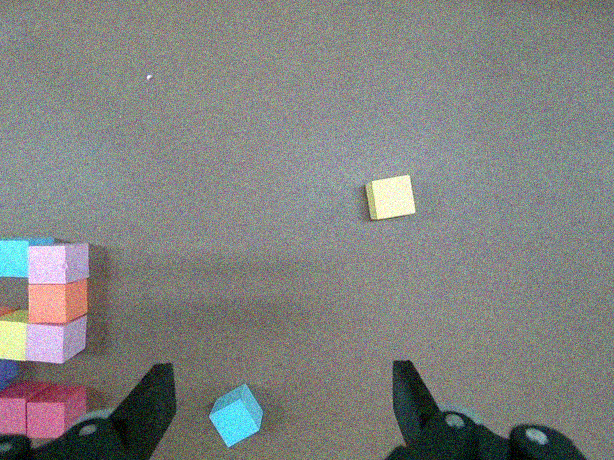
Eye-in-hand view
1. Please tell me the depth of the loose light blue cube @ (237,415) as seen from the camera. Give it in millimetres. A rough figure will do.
587 millimeters
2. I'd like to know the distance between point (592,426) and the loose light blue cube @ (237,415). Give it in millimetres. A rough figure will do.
609 millimeters
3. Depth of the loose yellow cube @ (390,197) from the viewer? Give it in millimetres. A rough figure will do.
555 millimeters
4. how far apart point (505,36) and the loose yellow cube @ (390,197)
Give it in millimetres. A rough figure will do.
339 millimeters
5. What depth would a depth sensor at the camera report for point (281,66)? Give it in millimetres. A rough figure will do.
610 millimeters
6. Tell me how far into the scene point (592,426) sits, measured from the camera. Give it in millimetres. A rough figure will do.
639 millimeters
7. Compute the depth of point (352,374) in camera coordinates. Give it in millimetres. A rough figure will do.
639 millimeters
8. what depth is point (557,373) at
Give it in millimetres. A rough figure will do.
634 millimeters
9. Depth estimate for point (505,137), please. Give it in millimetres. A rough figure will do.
612 millimeters
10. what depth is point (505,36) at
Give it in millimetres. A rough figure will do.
602 millimeters
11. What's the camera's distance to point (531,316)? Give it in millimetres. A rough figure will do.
629 millimeters
